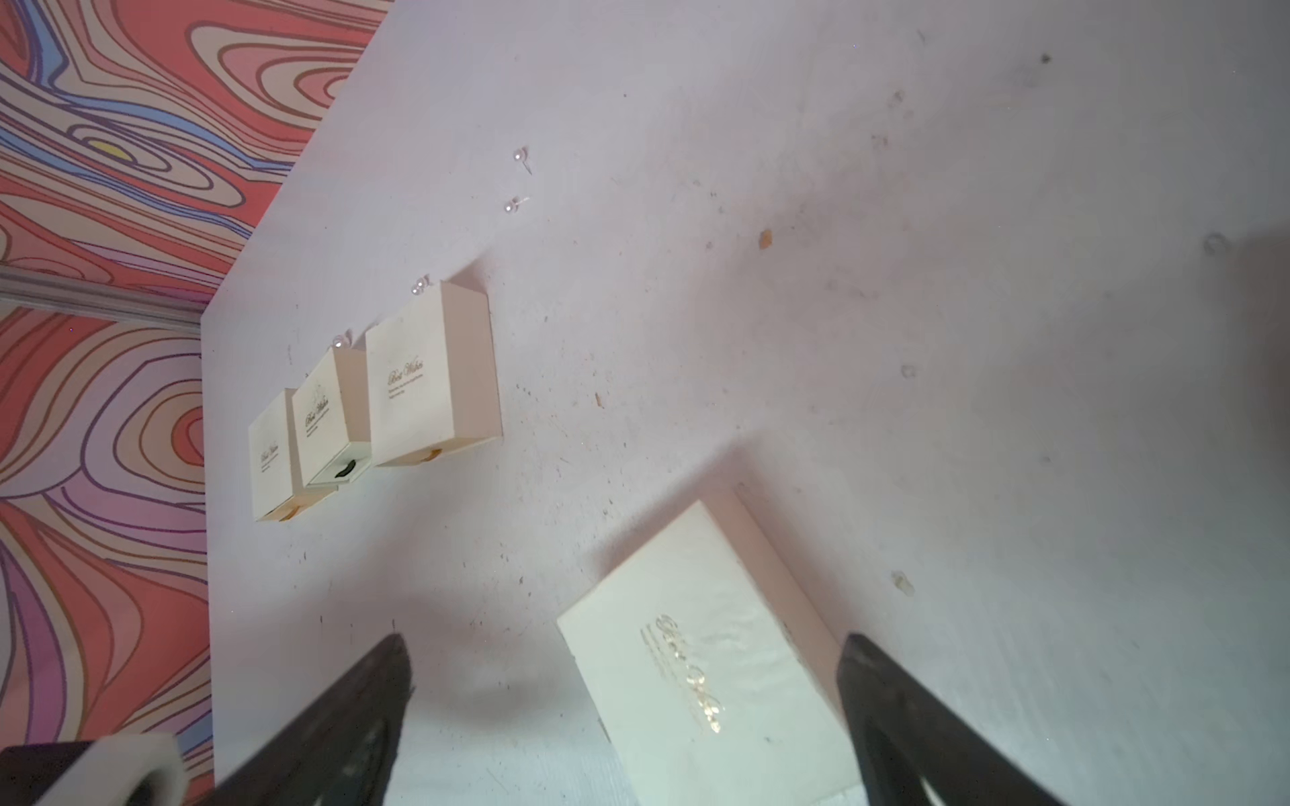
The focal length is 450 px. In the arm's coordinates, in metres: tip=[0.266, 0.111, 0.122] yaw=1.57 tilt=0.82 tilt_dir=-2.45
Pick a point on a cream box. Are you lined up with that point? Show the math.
Cream box: pixel (333, 432)
Where the gripper would land if it went straight down: (756, 581)
Offset right in the picture ~ -0.322 m
Offset up in the picture ~ 0.062 m
Picture right, in the arm's axes = (cos(yaw), sin(yaw)) = (cos(1.57), sin(1.57)) = (0.001, 1.000)
Picture up, in the arm's axes = (-sin(yaw), cos(yaw)) = (-1.000, 0.001)
Move = offset right * picture right + offset up * picture up = -0.322 * (0.001, 1.000) + 0.062 * (-1.000, 0.001) = (-0.062, -0.322) m
New position = tip + move = (0.266, 0.111) + (-0.062, -0.322) = (0.204, -0.211) m
Distance to move = sqrt((-0.062)**2 + (-0.322)**2) = 0.328 m
Lined up (within 0.02 m)? 0.328 >= 0.02, so no
